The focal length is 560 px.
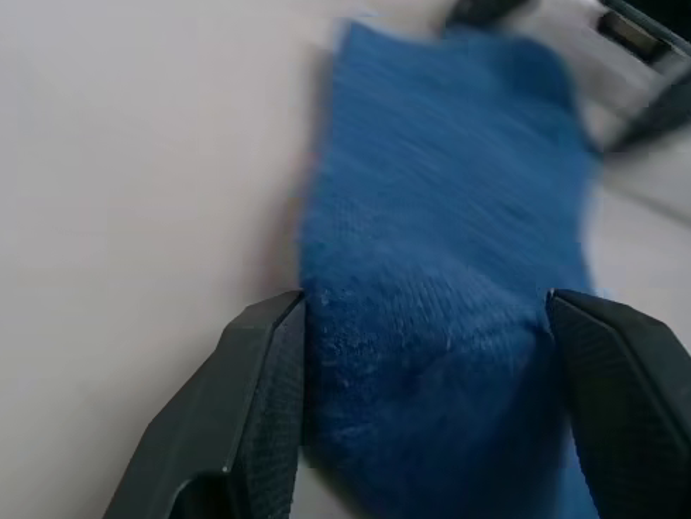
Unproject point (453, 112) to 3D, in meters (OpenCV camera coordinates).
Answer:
(0.033, -0.045, 0.168)

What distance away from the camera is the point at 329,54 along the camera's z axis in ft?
0.533

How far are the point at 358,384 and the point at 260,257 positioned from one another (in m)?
0.030

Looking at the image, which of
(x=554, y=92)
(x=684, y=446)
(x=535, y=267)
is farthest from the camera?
(x=554, y=92)

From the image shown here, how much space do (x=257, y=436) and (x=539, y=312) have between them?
5.7cm

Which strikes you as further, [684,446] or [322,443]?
[322,443]

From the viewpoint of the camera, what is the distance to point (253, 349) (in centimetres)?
7.5

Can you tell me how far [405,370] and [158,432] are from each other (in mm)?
39

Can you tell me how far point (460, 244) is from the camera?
0.116 m

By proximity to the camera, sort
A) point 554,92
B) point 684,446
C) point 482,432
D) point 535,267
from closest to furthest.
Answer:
1. point 684,446
2. point 482,432
3. point 535,267
4. point 554,92

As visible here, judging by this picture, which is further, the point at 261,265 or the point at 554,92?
the point at 554,92

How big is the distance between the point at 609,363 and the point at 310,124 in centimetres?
9.1

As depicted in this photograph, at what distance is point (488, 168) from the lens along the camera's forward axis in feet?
0.494

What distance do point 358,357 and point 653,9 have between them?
0.622ft

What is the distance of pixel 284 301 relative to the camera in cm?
8.9

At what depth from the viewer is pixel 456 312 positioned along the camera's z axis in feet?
0.298

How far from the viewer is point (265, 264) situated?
0.332ft

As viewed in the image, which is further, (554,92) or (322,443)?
(554,92)

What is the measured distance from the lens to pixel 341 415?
88 mm

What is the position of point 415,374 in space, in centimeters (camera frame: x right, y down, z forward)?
(1.1, 1.8, 8.8)

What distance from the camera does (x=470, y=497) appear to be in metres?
0.086

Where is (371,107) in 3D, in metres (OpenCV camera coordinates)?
(0.007, -0.042, 0.154)
